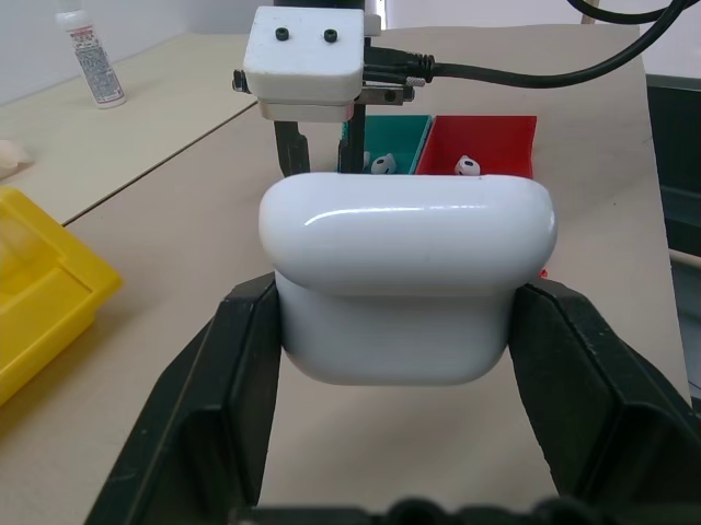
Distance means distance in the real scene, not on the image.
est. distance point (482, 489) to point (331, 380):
0.08 m.
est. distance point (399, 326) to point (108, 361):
0.17 m.
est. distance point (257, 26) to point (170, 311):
0.15 m.
